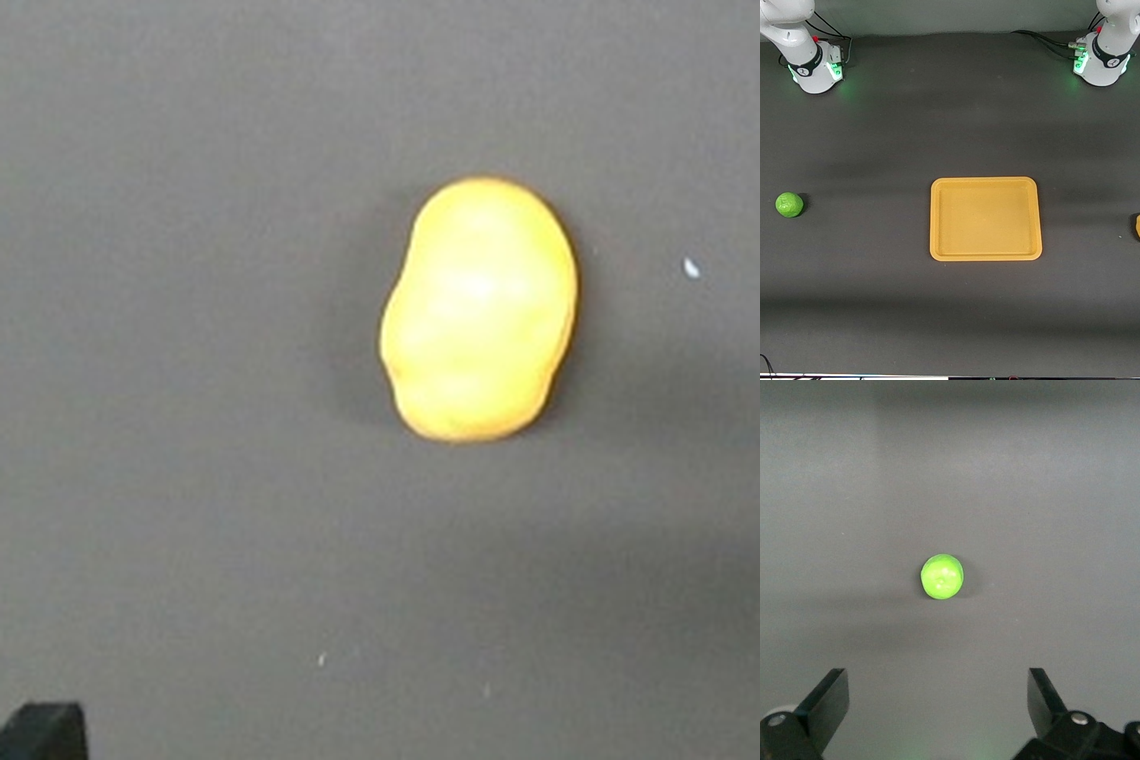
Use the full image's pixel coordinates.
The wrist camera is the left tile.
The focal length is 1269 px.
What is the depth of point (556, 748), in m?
0.510
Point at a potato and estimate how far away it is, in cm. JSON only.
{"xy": [478, 307], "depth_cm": 42.9}
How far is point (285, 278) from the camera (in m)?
0.480
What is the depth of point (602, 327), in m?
0.480
